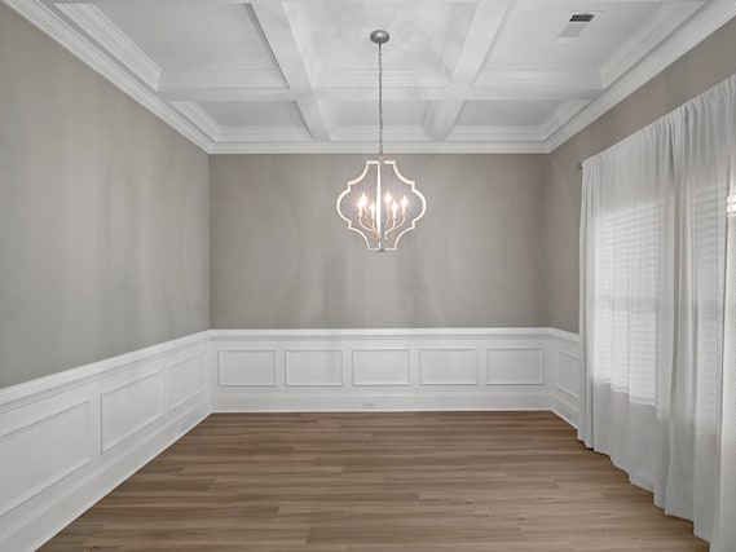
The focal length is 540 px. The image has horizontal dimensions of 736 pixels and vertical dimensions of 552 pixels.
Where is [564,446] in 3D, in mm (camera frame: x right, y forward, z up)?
(1728, 4652, -1499)

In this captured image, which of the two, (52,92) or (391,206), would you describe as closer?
(52,92)

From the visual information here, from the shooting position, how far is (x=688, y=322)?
10.2 feet

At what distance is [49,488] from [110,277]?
141 cm

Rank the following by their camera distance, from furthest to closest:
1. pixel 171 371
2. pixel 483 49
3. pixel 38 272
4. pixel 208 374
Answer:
pixel 208 374, pixel 171 371, pixel 483 49, pixel 38 272

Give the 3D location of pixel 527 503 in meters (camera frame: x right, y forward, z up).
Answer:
(1.04, 3.48, -1.49)

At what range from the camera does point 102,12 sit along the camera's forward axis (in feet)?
11.0

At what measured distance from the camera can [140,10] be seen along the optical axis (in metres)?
3.35

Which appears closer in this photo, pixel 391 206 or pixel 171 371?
pixel 391 206

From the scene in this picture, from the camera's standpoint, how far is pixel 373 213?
164 inches

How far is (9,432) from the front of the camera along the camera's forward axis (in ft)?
9.16

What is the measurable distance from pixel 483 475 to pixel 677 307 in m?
1.83

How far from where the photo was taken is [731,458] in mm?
2635

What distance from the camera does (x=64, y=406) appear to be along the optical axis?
10.7 feet

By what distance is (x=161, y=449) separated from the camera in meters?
4.67

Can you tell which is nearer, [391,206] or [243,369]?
[391,206]

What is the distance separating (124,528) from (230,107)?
3686 millimetres

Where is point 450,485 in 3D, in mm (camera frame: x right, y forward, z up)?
(592, 3803, -1495)

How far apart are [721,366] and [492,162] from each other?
3754 mm

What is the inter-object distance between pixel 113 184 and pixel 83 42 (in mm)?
940

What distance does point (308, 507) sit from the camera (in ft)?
11.4

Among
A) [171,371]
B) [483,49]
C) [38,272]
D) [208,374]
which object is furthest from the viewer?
[208,374]

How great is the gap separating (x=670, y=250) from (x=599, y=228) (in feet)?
3.49
